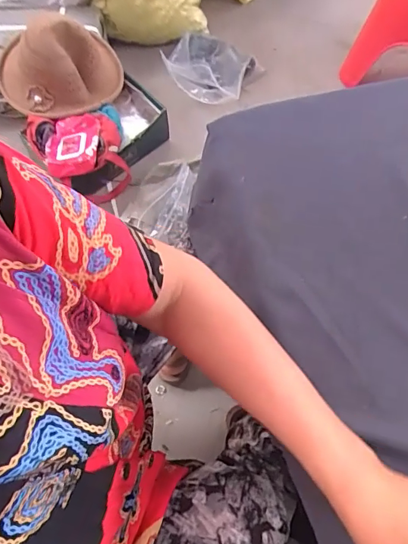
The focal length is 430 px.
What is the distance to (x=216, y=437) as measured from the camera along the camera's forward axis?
2.774 feet

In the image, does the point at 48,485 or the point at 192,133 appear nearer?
the point at 48,485

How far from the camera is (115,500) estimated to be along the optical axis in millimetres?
360

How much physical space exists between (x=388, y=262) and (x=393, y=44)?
830 millimetres

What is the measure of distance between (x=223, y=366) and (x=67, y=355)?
129 millimetres

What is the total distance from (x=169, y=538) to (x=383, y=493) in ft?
0.752

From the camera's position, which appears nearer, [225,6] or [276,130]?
[276,130]

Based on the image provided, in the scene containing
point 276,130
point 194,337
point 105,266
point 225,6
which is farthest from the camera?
point 225,6

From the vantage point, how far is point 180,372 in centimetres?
85.9

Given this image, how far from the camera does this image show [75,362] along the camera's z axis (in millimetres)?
303

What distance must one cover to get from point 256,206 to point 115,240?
0.742 ft

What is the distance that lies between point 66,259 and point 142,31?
3.637 feet

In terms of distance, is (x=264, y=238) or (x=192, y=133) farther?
(x=192, y=133)

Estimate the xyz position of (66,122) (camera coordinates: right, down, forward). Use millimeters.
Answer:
(-316, -345, 1002)

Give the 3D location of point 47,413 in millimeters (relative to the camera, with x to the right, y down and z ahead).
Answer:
(-98, 88, 268)

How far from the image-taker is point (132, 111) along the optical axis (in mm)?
1077

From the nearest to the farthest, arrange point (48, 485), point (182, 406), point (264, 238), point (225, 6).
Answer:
point (48, 485) → point (264, 238) → point (182, 406) → point (225, 6)

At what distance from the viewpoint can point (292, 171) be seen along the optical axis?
1.702 feet

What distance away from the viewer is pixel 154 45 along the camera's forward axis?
3.999 ft

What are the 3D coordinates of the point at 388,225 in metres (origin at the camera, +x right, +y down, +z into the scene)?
(0.209, -0.053, 0.494)

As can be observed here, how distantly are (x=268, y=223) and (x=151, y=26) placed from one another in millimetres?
933

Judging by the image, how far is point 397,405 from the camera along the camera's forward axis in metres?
0.415

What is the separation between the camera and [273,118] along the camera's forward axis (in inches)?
21.57
